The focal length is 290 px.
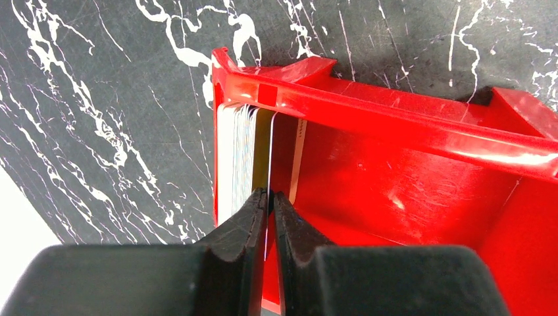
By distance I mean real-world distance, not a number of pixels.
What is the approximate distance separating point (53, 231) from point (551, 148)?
21.39 inches

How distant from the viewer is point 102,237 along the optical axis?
36.5 cm

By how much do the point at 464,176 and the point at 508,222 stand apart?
0.030m

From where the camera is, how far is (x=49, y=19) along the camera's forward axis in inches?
9.34

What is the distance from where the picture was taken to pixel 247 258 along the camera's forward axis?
0.066 metres

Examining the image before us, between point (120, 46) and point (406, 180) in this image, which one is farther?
point (120, 46)

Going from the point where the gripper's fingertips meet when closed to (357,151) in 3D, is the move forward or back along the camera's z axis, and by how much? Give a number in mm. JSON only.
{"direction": "forward", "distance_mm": 26}

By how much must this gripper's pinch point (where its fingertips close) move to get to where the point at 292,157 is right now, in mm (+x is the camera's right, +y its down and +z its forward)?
(14, -20, 23)

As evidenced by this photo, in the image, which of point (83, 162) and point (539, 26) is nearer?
point (539, 26)

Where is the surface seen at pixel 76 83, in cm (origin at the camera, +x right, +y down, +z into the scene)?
(-18.2, -7.1, 25.9)

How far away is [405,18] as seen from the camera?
13.9cm

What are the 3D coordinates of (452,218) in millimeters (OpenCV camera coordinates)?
(107, 34, 169)

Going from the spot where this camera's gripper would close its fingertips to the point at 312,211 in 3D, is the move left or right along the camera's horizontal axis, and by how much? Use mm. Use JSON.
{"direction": "right", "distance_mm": 31}

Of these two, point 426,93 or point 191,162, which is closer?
point 426,93

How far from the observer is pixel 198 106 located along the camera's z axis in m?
0.213

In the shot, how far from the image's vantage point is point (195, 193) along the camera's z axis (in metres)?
0.256

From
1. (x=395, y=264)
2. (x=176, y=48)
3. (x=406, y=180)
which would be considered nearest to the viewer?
(x=395, y=264)

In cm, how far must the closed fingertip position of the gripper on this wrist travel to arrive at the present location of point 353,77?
8.1

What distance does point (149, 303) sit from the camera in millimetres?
30

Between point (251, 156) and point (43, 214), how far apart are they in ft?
1.441

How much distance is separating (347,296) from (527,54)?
0.157 metres

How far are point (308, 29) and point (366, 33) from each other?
0.106ft

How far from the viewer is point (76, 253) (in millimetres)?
33

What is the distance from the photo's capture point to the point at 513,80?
0.435 feet

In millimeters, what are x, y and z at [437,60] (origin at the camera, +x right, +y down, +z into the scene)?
(82, -50, 141)

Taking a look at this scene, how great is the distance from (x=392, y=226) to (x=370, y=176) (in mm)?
39

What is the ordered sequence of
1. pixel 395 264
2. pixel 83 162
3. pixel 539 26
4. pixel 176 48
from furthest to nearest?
pixel 83 162
pixel 176 48
pixel 539 26
pixel 395 264
